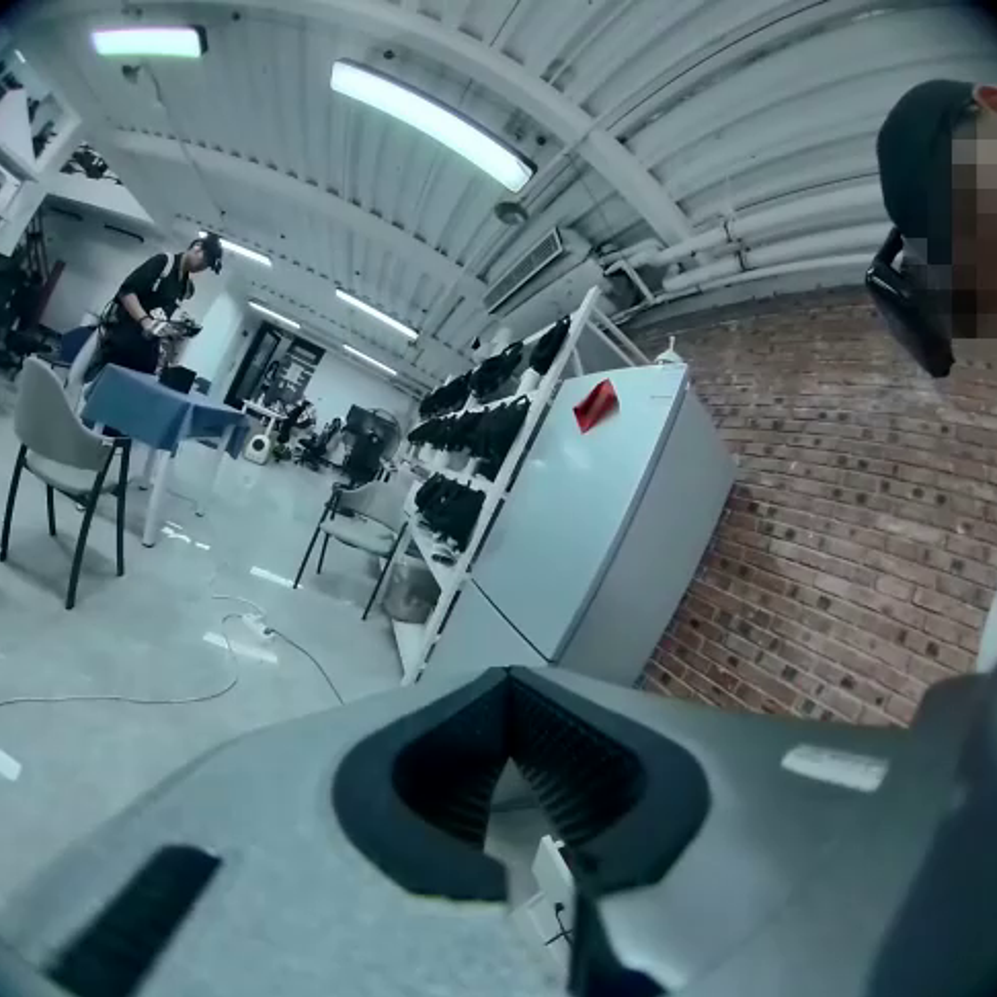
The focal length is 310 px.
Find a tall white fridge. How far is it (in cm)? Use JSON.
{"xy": [587, 559], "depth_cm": 75.0}
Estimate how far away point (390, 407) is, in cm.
451.9
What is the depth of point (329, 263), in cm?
300.8
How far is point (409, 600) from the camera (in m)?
1.581
